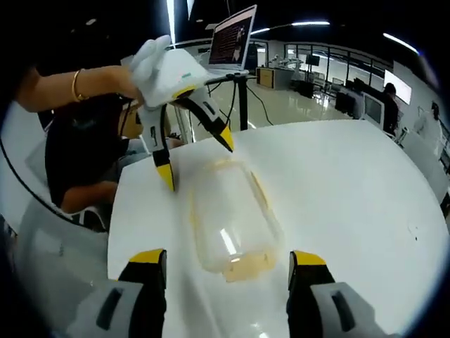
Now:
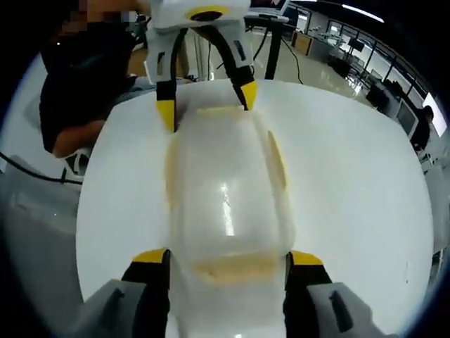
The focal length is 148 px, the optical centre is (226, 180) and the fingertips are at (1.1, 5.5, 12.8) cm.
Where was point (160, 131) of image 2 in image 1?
[164, 190]
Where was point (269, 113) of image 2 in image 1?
[249, 157]
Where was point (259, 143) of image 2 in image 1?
[246, 180]
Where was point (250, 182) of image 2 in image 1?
[244, 211]
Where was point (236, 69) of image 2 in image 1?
[212, 123]
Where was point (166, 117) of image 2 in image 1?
[166, 178]
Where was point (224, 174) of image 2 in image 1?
[224, 210]
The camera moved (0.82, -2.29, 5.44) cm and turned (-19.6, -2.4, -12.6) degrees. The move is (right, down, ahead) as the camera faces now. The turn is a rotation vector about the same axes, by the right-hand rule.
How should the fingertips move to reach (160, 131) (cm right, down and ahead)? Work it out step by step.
Match in image 1: (164, 190)
Lens distortion: too large to triangulate
Estimated depth ≈ 18.0 cm
Right of the camera ≈ -8.9 cm
Down from the camera ≈ -6.7 cm
From the fingertips = (right, down, depth) − fingertips = (-8.9, -6.7, 18.0) − (1.1, 5.5, 12.8) = (-10.0, -12.2, 5.2) cm
If I closed now, would that point be between the fingertips? no
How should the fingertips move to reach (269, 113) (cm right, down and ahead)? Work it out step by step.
Match in image 1: (249, 157)
Lens distortion: small
Corrected for the turn = (249, 157) rotated by (19.6, 2.4, 12.6) degrees = (270, 107)
Parallax in y = 107 − 113 = -6 px, too small to triangulate
Estimated depth ≈ 19.7 cm
Right of the camera ≈ 6.5 cm
Down from the camera ≈ -10.0 cm
From the fingertips = (right, down, depth) − fingertips = (6.5, -10.0, 19.7) − (1.1, 5.5, 12.8) = (5.4, -15.5, 6.9) cm
If I closed now, would that point be between the fingertips? no
